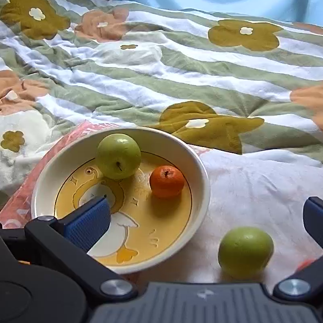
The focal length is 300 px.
object width the small orange @ (x=167, y=181): 41 millimetres.
distance the small orange @ (x=167, y=181) to the green apple @ (x=118, y=155): 63 millimetres.
camera-to-green apple @ (x=118, y=155) distance: 332 millimetres.
